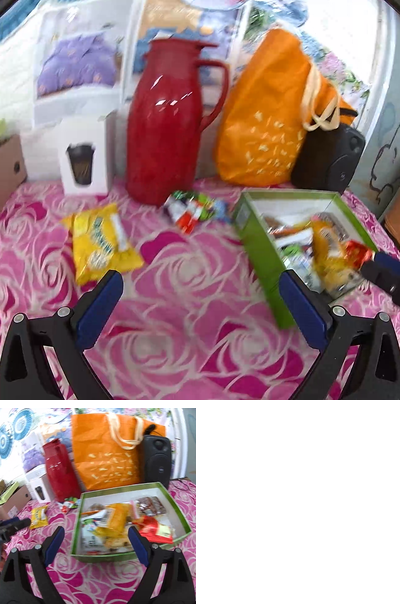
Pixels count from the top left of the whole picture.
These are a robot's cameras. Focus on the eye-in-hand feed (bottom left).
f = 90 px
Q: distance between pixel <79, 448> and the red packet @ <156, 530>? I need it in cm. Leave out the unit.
33.1
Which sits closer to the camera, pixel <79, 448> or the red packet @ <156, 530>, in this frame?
red packet @ <156, 530>
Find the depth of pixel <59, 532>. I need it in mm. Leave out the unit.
96
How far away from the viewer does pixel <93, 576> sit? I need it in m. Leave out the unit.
0.171
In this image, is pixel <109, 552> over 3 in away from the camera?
Yes
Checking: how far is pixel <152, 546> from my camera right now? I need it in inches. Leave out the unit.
2.7
